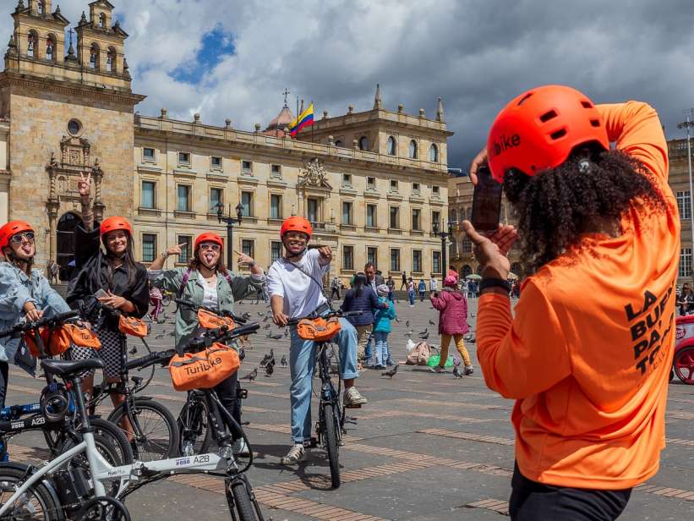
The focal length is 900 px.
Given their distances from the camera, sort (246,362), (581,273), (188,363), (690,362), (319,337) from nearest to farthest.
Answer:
(581,273), (188,363), (319,337), (690,362), (246,362)

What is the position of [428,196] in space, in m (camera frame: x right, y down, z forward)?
(6.56, -5.13, 72.92)

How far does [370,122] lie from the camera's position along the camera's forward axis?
228ft

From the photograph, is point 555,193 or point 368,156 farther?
point 368,156

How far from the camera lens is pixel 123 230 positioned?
6.20 metres

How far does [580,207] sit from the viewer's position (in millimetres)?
2048

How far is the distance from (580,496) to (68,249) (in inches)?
1938

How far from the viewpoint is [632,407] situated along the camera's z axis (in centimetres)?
210

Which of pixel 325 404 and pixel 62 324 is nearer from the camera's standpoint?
pixel 62 324

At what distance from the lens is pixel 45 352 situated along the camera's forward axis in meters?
4.86

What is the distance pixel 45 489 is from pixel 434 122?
71.0 metres

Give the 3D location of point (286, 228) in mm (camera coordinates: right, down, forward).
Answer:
(-429, -223, 6333)

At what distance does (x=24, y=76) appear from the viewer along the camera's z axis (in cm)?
4691

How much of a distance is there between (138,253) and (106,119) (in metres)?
8.13

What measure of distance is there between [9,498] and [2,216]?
4623 centimetres

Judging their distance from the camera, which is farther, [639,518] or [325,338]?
[325,338]

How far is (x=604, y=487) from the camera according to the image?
6.77ft

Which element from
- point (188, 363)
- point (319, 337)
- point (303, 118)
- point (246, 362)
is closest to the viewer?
point (188, 363)

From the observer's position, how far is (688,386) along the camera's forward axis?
11.6 metres

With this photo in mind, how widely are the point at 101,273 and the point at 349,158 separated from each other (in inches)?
2374

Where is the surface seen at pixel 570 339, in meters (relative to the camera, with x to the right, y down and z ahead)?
(0.49, 0.17, 2.00)

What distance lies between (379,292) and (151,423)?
18107mm

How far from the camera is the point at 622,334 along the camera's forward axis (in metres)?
2.05
